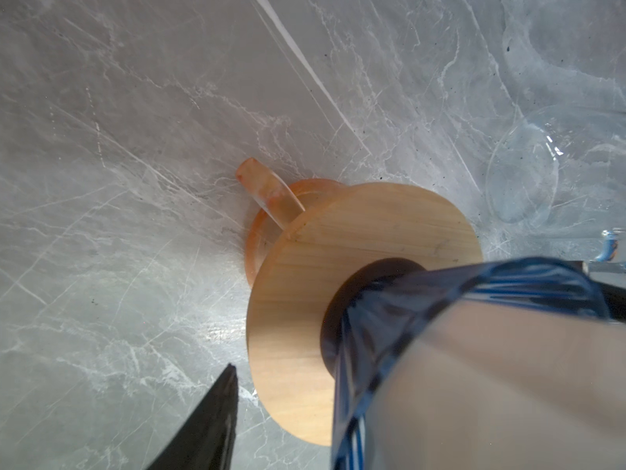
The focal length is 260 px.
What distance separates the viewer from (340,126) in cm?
19.7

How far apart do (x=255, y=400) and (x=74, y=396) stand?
12.6cm

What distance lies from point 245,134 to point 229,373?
0.455ft

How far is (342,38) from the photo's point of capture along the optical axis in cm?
18.3

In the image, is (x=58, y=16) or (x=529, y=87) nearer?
(x=58, y=16)

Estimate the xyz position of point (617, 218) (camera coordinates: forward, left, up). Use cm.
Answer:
(34.9, -39.0, 2.1)

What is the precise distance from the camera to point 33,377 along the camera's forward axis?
16.4 cm

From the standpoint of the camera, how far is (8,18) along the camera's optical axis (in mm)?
125

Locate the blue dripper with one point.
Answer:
(394, 317)

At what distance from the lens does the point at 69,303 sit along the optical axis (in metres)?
0.162

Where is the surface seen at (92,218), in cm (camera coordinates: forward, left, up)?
(15.6, 13.4, 0.9)

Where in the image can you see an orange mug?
[264,195]

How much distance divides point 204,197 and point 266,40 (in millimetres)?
104

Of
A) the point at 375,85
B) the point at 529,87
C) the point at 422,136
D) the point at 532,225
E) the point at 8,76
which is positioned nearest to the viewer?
the point at 8,76

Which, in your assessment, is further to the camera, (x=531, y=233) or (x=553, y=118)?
(x=531, y=233)

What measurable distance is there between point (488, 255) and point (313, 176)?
0.211 meters

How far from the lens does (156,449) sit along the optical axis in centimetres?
20.4

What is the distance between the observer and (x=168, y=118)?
0.519 feet

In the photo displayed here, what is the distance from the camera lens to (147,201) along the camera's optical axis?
164 millimetres
